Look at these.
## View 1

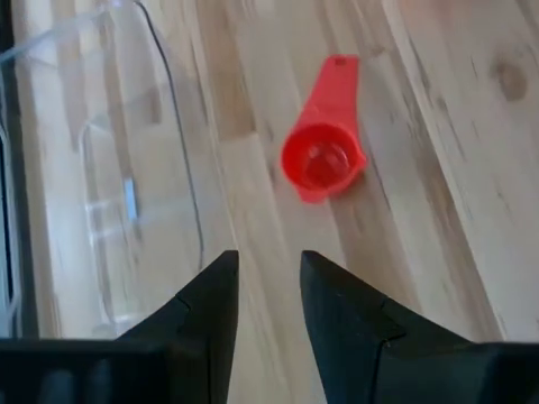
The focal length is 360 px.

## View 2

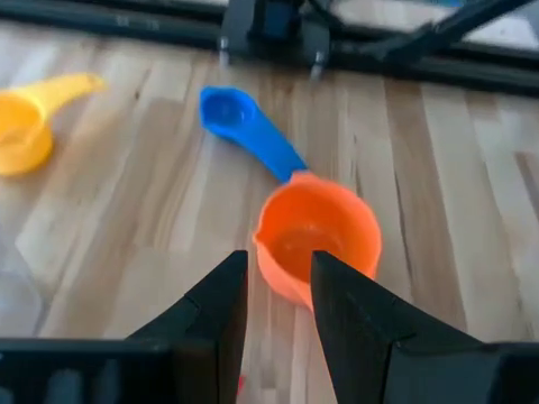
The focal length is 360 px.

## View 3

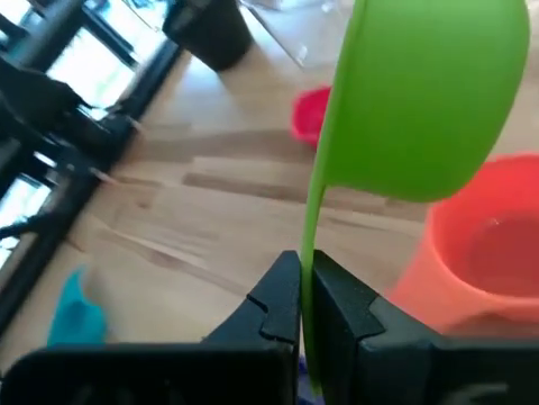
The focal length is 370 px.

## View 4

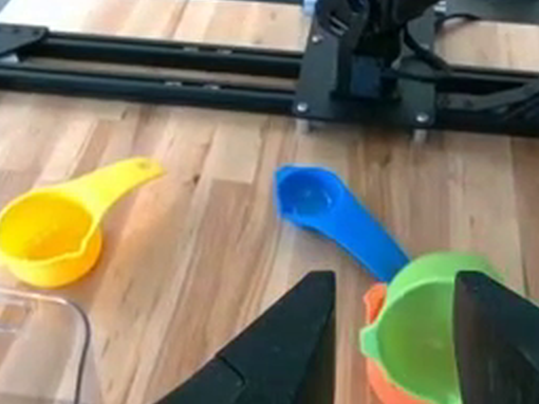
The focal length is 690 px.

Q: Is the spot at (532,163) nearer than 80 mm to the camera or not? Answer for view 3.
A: No
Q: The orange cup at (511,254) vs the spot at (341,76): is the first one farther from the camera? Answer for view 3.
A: Yes
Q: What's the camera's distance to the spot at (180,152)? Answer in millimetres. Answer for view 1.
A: 350
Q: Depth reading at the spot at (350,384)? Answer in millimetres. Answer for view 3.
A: 64
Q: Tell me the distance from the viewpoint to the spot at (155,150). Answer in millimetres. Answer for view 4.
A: 620
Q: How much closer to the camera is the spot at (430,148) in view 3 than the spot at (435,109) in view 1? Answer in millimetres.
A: 198
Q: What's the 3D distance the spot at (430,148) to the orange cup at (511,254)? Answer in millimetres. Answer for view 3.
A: 167
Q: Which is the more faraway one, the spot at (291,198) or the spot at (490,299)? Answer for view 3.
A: spot at (291,198)
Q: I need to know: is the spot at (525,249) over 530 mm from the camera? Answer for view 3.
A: No
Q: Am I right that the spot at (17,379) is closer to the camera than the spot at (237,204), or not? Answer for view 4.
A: Yes
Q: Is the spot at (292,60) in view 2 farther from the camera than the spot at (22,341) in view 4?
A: No
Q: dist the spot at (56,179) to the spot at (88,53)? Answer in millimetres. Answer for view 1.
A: 149
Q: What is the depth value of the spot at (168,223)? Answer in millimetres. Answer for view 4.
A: 561
